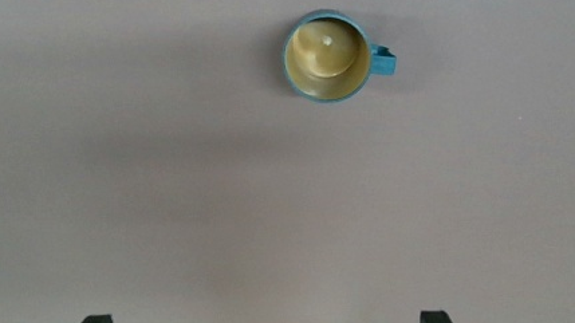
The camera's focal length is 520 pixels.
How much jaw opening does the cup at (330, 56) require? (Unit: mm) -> 99mm
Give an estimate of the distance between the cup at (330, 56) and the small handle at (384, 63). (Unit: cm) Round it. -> 8cm
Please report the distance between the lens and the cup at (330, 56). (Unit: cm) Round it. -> 57cm
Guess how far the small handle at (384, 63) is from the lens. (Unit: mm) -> 514mm
